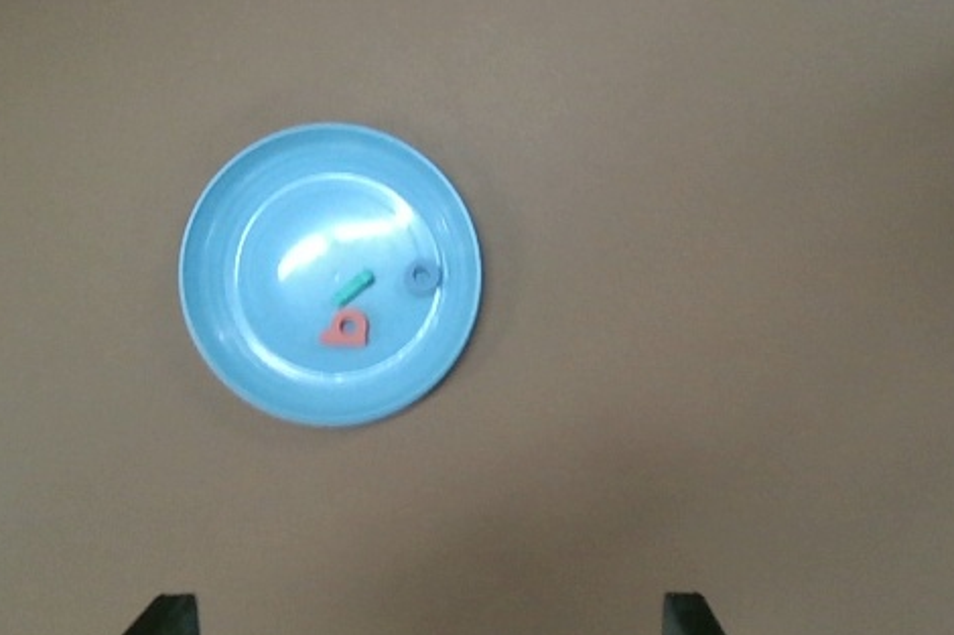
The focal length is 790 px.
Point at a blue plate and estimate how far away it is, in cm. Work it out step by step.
Pixel: (321, 207)
Opposite edges: (330, 124), (330, 425)
Apparent size = 425 - 124 = 301 px
Physical size ~ 20.0 cm
Depth = focal length * physical size / apparent size = 790 * 20.0 / 301 = 52.5 cm
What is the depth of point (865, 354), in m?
0.552
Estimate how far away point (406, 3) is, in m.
0.539
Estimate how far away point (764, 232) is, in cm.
54.9
